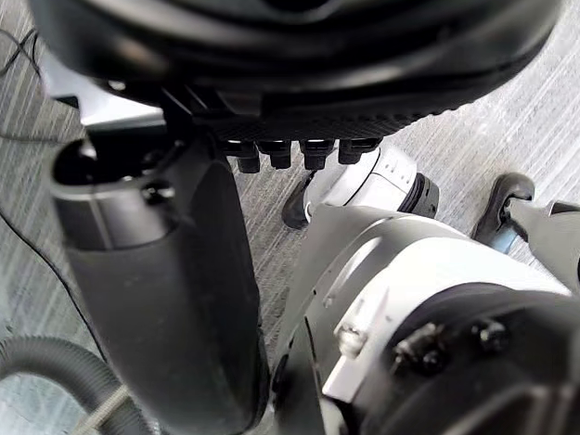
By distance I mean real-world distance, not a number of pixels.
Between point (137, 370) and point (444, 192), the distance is 603 millimetres.
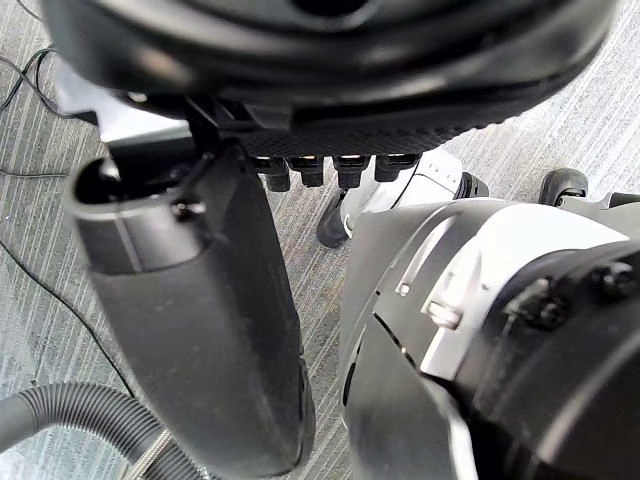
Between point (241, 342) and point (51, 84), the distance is 856 millimetres.
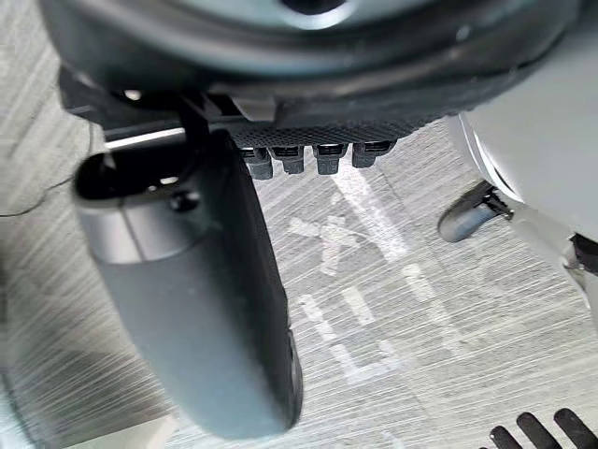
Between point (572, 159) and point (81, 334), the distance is 1319 millimetres.
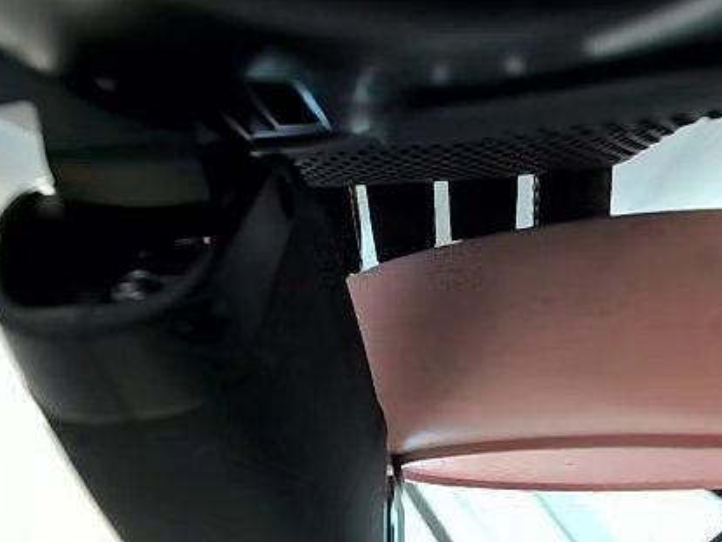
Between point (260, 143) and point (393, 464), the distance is 57 millimetres.
